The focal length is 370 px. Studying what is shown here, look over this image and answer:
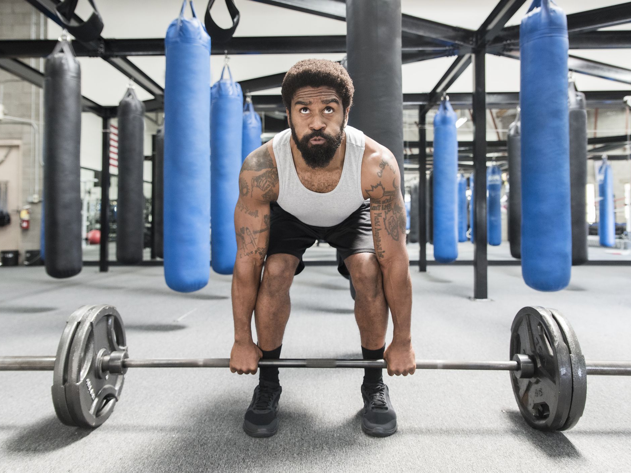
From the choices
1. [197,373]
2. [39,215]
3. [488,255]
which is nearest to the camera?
[197,373]

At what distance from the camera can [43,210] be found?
7.80 ft

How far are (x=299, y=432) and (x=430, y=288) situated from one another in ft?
9.75

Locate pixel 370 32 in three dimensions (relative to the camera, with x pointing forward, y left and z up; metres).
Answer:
(1.45, -0.22, 0.80)

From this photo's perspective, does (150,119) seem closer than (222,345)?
No

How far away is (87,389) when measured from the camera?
117 cm

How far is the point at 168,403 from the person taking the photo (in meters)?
1.38

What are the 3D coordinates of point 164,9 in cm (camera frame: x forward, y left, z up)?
(288, 117, 176)

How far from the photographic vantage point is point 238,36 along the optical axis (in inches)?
120

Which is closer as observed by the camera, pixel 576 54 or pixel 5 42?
pixel 5 42

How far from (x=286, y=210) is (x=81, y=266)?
1.78 meters

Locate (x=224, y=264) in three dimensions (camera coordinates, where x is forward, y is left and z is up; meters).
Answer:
(2.53, 0.62, -0.19)

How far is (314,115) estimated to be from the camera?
42.3 inches

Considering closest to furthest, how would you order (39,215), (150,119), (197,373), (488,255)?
(197,373), (39,215), (488,255), (150,119)

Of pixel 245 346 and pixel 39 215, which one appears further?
pixel 39 215

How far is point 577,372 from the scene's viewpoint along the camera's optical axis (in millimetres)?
1037

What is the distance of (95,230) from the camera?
835 cm

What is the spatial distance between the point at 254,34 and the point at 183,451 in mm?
3231

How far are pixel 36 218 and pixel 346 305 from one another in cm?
615

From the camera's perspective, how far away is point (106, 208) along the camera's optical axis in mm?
4779

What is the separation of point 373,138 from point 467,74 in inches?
137

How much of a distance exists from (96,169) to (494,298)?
8495 mm

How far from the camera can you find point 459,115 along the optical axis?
931 cm
